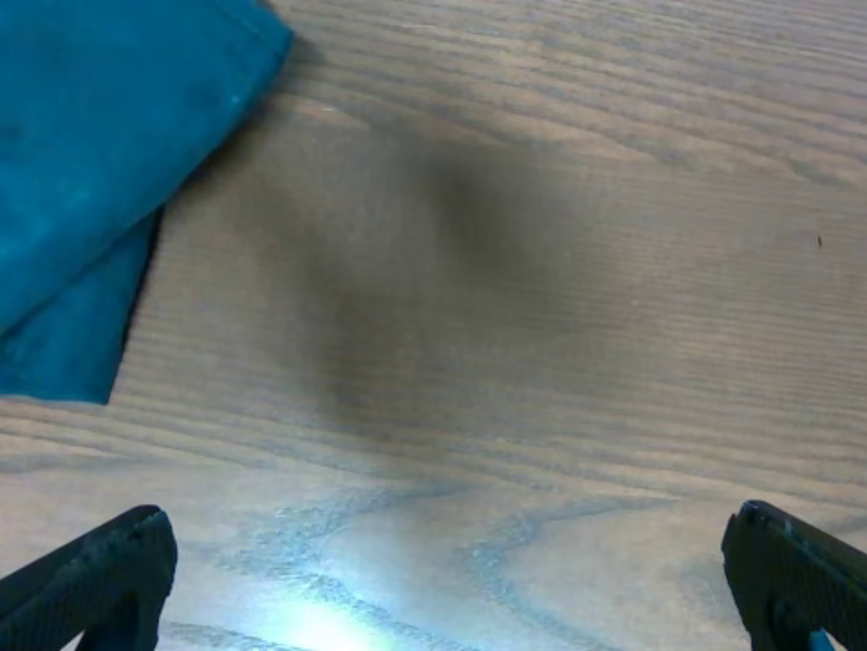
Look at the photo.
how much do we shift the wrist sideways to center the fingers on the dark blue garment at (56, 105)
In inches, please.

Lining my fingers up with the dark blue garment at (56, 105) takes a sideways move of 6.1 inches to the left.

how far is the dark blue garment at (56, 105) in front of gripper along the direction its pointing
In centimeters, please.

Along where the gripper points, the separation between its tips and the dark blue garment at (56, 105) is 17.3 centimeters.

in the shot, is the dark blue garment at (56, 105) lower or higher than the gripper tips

In the shot, the dark blue garment at (56, 105) appears higher than the gripper tips.

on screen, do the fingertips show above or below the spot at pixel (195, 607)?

In the frame, the fingertips are above the spot at pixel (195, 607).

